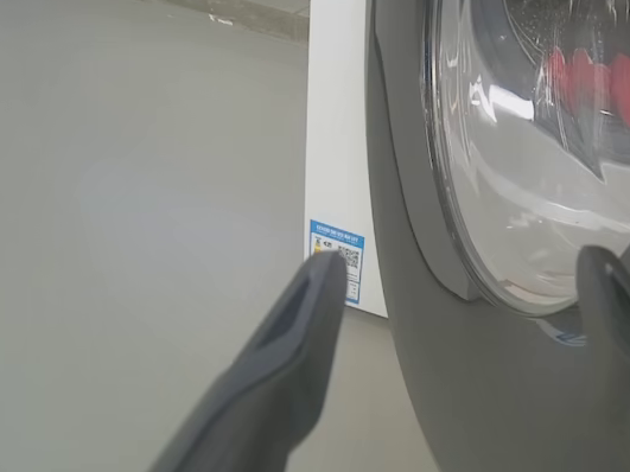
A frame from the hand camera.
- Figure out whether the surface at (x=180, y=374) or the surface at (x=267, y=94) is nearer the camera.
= surface at (x=180, y=374)
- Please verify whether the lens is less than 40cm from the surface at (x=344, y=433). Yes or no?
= no
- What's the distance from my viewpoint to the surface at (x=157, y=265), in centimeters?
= 81.7
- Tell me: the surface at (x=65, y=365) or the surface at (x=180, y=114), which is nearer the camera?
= surface at (x=65, y=365)
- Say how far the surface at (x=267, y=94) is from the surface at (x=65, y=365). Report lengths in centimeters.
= 60.3
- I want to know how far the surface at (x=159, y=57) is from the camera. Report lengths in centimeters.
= 121.4
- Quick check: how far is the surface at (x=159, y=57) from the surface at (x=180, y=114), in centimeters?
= 21.7
